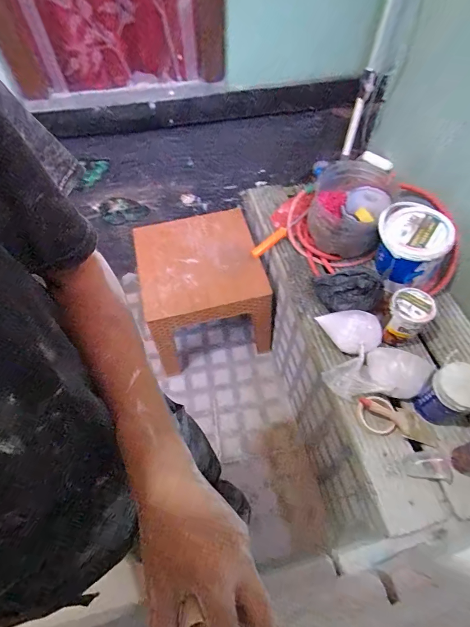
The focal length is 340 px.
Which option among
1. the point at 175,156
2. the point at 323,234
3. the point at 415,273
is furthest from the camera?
the point at 175,156

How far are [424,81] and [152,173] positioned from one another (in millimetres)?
851

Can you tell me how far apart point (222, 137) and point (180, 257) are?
0.434m

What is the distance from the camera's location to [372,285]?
906 millimetres

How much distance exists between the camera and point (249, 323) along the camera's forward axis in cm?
154.5

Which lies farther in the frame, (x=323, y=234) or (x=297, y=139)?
(x=297, y=139)

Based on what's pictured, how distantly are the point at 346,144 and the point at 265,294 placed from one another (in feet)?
2.111

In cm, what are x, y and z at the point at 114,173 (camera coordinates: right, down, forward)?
(-40.5, -47.3, 113.8)

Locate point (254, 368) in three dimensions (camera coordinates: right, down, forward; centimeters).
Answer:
(8.6, 24.2, 149.7)

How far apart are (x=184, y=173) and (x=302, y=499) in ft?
4.069

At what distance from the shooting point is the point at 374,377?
84.7 cm

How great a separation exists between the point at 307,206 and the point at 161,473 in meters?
1.049

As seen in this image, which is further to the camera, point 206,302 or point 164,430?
point 206,302

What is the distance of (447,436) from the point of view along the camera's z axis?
81.5 cm

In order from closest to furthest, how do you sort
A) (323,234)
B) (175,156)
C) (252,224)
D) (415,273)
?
(415,273), (323,234), (175,156), (252,224)

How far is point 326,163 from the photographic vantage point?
3.960 feet

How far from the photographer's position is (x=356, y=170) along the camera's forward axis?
104.0cm

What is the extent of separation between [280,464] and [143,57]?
1.413 metres

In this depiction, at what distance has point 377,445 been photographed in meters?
0.820

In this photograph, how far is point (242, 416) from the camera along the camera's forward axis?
1413mm

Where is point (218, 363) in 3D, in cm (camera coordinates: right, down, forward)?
(-7.6, 22.7, 154.5)

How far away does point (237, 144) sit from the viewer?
1.171 m

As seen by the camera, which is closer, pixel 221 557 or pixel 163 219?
pixel 221 557
